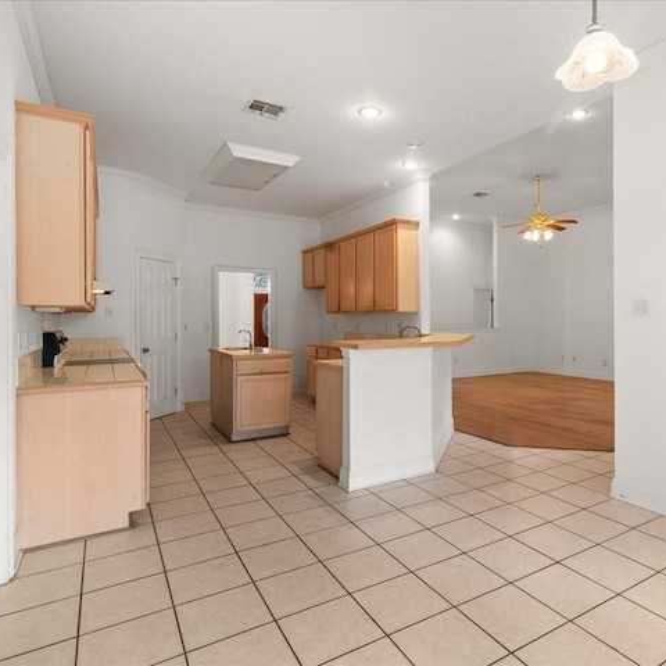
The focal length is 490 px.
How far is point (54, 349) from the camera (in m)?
3.645
